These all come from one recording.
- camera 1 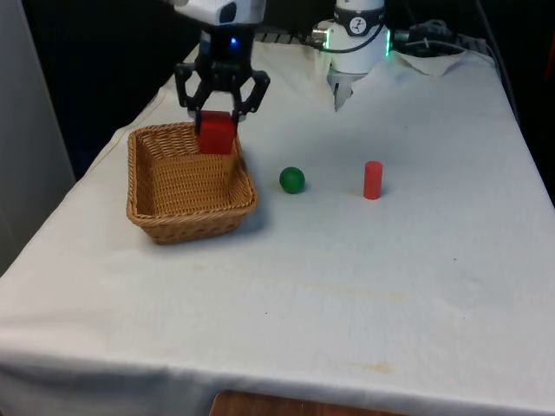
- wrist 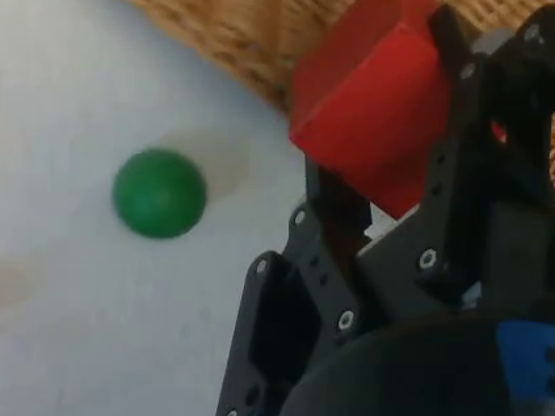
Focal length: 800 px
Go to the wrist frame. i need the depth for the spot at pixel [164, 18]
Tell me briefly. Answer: 30.2 cm or so.
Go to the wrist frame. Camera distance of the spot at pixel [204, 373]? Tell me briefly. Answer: Looks like 47.1 cm.
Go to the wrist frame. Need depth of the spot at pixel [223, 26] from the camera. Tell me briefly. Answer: Maybe 31.4 cm.
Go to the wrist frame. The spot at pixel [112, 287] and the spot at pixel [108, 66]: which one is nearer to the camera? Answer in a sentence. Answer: The spot at pixel [108, 66] is nearer the lens.
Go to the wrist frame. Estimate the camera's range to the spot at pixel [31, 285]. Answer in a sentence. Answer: I'd estimate 42.2 cm.
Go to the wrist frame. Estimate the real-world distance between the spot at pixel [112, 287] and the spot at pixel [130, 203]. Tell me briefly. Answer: Looks like 8.1 cm.
